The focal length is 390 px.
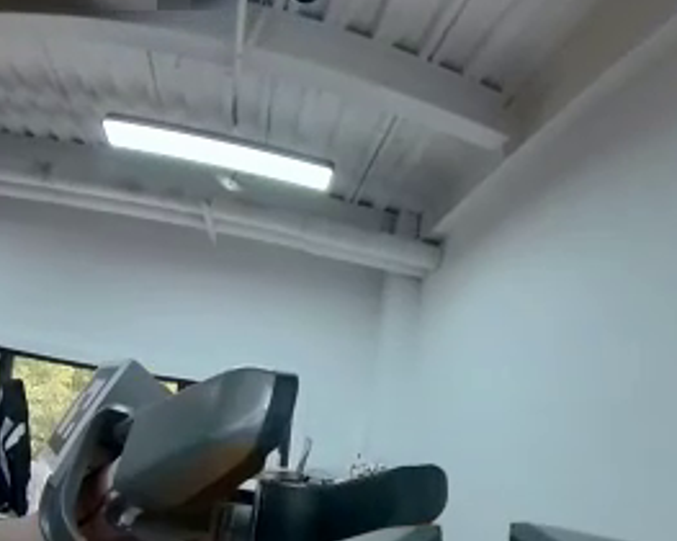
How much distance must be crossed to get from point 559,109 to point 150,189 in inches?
107.31

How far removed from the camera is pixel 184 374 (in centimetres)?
333.3

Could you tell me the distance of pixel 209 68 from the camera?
2227 mm

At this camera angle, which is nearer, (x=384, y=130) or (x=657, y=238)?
(x=657, y=238)

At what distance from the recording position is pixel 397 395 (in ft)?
10.42

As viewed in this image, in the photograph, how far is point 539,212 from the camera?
5.954ft

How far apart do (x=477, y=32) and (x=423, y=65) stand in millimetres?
321

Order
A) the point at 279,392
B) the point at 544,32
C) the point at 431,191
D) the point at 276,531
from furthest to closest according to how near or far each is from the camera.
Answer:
the point at 431,191 > the point at 544,32 > the point at 276,531 > the point at 279,392

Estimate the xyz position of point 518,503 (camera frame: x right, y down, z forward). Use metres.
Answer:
(0.791, 1.093, 1.464)

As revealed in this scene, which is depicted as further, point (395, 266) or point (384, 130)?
point (395, 266)

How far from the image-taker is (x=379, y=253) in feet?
9.99

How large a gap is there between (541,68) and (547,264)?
104.9 cm

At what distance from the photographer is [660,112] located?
1.12m

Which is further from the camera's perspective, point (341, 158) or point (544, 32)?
point (341, 158)

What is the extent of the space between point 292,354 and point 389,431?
1.09 m

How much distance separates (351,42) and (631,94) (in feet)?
4.35

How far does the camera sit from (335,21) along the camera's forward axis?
6.155 feet

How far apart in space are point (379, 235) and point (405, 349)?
97.9cm

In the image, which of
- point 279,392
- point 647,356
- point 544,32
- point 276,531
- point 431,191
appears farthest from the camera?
point 431,191

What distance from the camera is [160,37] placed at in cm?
179.7

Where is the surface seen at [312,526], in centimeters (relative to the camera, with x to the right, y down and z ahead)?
(-1.9, 12.4, 17.2)

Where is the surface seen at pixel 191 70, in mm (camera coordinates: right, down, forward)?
(-887, -1149, 2260)

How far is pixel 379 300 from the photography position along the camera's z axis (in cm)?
367.5
